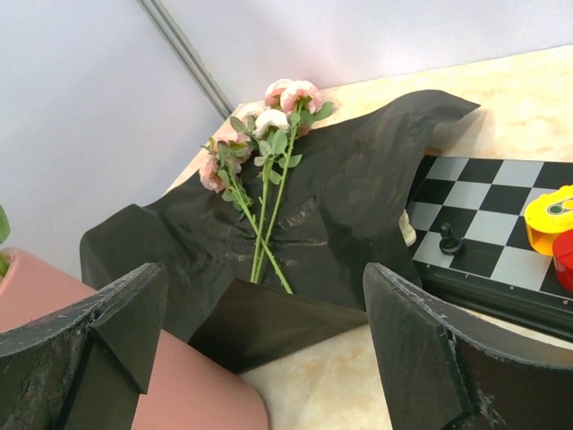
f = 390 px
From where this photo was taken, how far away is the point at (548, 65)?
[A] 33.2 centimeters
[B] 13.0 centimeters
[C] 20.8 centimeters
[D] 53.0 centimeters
D
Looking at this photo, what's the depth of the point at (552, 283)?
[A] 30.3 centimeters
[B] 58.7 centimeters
A
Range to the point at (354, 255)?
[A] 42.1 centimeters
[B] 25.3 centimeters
A
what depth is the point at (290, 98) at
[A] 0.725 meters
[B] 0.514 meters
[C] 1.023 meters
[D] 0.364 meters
A
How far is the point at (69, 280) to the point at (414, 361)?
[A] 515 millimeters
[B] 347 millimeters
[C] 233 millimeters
C
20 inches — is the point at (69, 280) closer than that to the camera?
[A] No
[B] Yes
B
